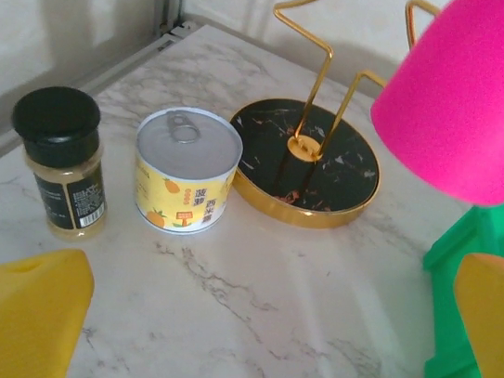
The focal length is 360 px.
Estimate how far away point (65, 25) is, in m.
0.37
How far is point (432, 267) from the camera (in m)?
0.31
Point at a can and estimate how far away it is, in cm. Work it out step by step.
Pixel: (189, 149)
Endpoints: (186, 233), (190, 108)
Apparent size = sqrt((190 - 186)^2 + (233 - 108)^2) = 125 px
Actual size ≈ 9.5 cm
Depth = focal length * actual size / apparent size = 360 * 9.5 / 125 = 27.4 cm
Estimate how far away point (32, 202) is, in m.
0.26
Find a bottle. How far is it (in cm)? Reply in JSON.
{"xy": [55, 121], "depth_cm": 18.0}
